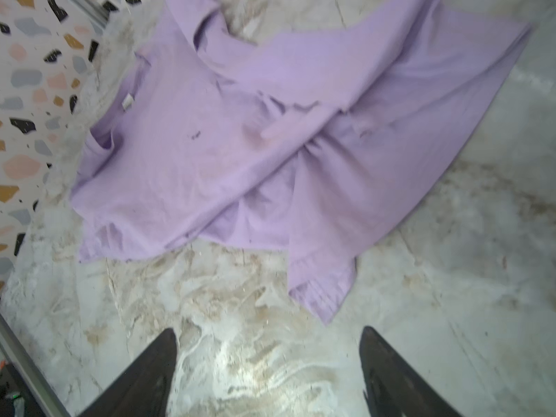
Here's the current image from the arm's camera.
**Question:** does the point at (76, 307) exceed 200mm in distance from the camera
True or false?
**Answer:** true

**Question:** Tell me the distance from the camera to the point at (542, 266). Report lengths in mm.
**Answer:** Roughly 168mm.

**Question:** What's the range from the camera to the point at (296, 188)? Report lengths in mm.
**Answer:** Depth: 256mm.

**Question:** Which would the camera see as farther away: the point at (174, 163) or the point at (194, 305)?
**Answer:** The farther one is the point at (174, 163).

**Question:** Does the camera see the point at (442, 325) at a greater distance than the point at (231, 169)? True or false?
**Answer:** false

**Question:** Taking depth into account, what's the distance between the point at (296, 188) and the point at (231, 169)? Report lengths in mm.
**Answer:** Somewhere around 74mm.

**Question:** Any idea how far the point at (542, 266) is from the point at (194, 305)? Report lengths in mm.
**Answer:** They're about 309mm apart.

